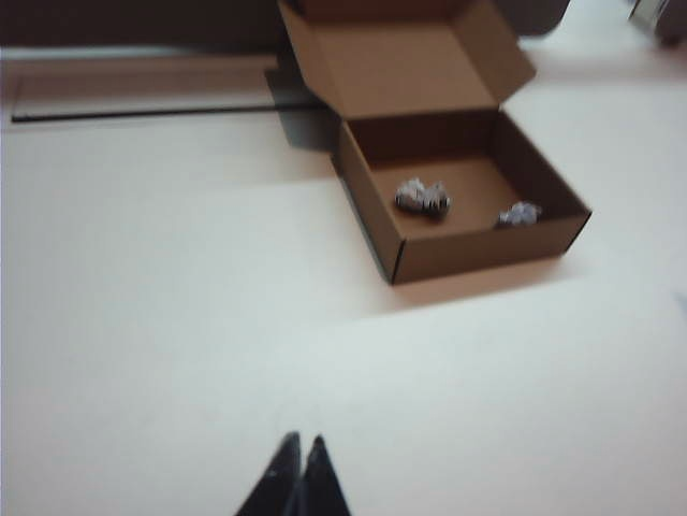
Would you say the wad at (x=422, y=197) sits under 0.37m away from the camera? no
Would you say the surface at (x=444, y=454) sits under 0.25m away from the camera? no
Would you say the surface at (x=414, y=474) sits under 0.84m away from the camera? yes
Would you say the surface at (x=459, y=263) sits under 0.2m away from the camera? no
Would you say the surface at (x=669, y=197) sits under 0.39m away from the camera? no
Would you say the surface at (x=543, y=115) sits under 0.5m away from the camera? no
